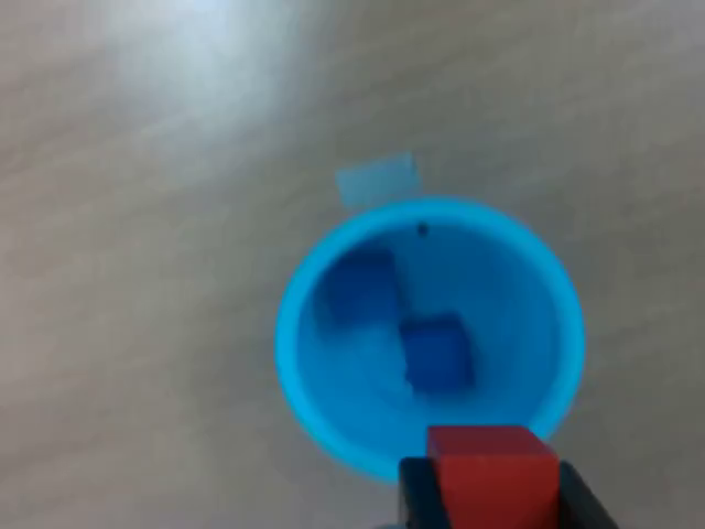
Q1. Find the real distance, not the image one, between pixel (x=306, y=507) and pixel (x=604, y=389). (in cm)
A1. 14.4 centimetres

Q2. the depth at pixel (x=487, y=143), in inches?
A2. Around 11.0 inches.

